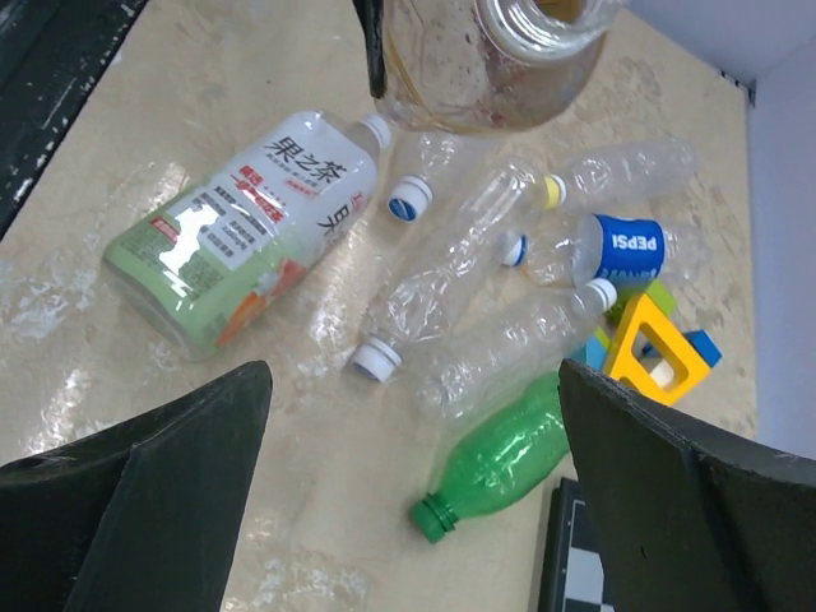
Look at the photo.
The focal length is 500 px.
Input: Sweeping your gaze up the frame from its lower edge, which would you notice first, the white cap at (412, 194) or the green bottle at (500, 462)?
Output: the green bottle
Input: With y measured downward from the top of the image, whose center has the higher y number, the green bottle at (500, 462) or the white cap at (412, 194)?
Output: the green bottle
